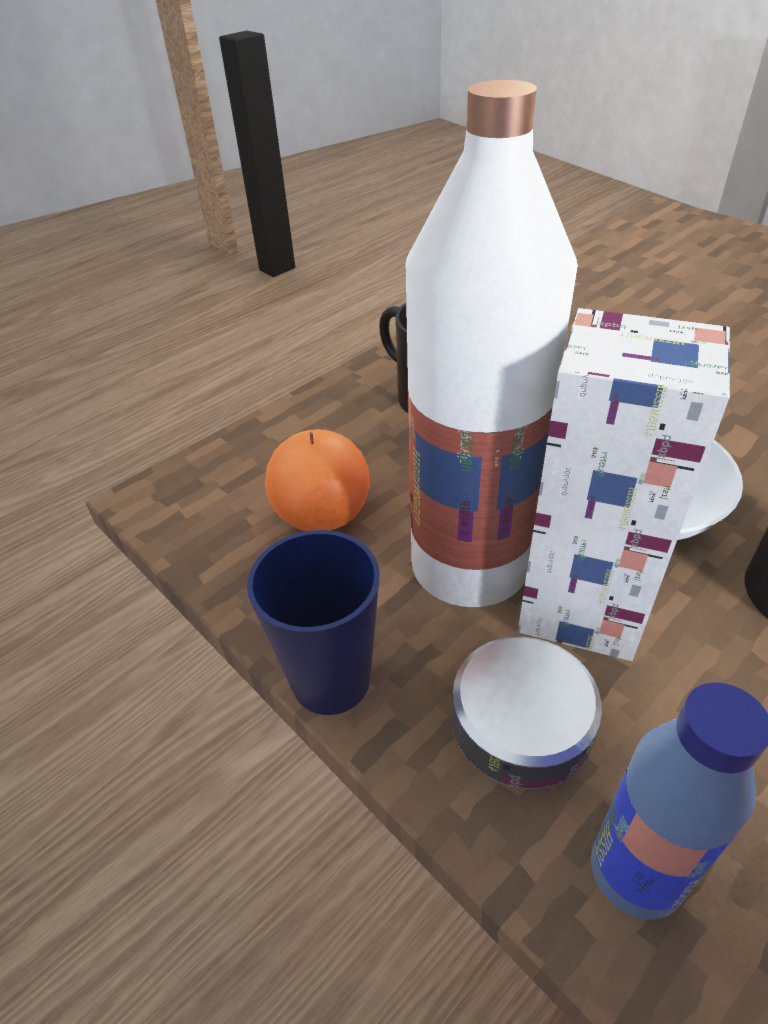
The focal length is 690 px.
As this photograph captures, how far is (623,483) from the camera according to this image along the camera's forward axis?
0.358 meters

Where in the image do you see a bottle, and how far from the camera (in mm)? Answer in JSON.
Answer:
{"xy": [484, 354], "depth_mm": 347}

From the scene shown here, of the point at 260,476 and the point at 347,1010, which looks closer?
the point at 260,476

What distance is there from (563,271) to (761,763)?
300mm

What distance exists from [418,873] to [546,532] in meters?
0.842

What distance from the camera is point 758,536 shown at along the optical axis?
52.6 cm

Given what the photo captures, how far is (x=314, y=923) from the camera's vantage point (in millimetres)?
1004

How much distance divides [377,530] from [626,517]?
0.222 meters

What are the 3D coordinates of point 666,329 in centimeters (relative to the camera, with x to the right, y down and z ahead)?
(14.3, -9.2, 34.9)

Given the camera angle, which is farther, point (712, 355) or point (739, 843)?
point (739, 843)

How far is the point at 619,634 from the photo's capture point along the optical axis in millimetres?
437

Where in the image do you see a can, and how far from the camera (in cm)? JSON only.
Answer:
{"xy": [525, 712], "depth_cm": 39.0}

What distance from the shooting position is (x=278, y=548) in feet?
1.310

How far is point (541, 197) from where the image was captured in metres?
0.322

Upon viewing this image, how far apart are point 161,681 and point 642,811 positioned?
116.7cm

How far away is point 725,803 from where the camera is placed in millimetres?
263

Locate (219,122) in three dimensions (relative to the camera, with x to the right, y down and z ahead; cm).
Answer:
(-77.5, -183.6, 325.4)

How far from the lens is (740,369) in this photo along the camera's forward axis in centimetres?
68.8

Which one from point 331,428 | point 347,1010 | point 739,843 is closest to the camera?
point 739,843
